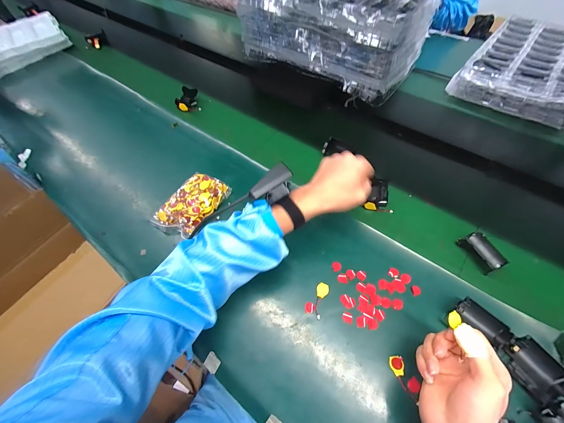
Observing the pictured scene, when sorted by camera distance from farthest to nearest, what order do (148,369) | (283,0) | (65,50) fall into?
1. (65,50)
2. (283,0)
3. (148,369)

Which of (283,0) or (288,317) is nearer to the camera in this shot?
(288,317)

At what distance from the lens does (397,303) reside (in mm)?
403

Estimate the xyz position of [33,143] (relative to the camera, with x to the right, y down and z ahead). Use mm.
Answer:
(-614, -168, 608)

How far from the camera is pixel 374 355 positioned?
14.62 inches

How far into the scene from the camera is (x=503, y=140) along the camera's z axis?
696 mm

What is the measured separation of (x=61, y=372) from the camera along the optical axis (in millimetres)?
202

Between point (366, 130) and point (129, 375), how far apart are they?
2.229ft

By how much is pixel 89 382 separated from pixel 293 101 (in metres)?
0.705

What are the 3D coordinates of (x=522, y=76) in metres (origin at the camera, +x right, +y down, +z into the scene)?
(0.619, -0.347, 0.633)

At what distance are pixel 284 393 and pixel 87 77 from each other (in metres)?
1.045

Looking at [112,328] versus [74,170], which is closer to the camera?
[112,328]

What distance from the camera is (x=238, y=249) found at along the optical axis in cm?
33.6

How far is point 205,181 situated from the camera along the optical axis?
0.519m

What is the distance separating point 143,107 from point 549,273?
967 mm

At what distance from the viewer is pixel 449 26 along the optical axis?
0.979 metres

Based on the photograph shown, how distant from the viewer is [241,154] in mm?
573

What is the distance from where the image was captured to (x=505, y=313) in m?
0.381

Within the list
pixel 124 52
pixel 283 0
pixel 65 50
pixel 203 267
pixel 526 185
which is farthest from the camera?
pixel 124 52

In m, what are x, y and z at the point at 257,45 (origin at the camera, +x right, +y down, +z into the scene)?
(-0.076, -0.522, 0.775)

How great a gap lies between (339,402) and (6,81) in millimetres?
1123

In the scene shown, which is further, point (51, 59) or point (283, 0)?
point (51, 59)

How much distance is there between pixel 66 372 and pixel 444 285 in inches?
19.70
